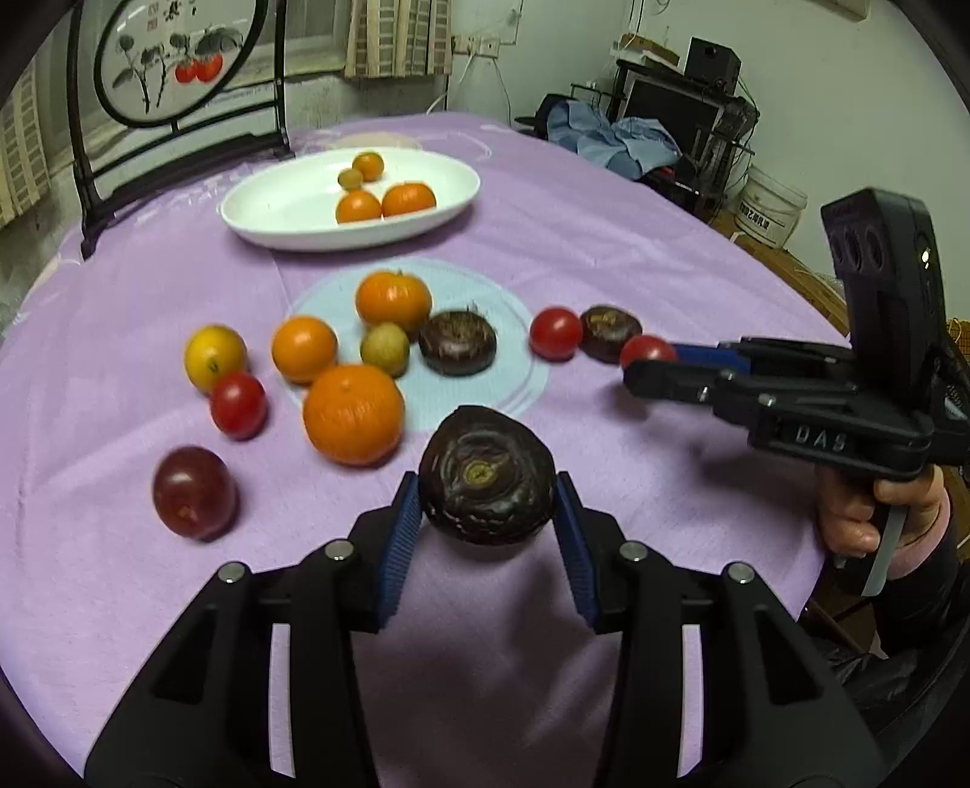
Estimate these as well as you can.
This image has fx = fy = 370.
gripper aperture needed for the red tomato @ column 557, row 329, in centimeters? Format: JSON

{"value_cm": 3.0}

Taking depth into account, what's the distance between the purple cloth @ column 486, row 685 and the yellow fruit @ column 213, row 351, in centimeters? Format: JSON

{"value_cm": 18.6}

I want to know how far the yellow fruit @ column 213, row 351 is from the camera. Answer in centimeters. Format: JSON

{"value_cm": 14.6}

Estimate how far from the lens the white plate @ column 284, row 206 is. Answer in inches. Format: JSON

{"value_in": 12.1}

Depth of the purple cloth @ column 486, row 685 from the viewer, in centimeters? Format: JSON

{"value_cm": 9.8}

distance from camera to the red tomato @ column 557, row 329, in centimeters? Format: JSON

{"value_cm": 19.7}

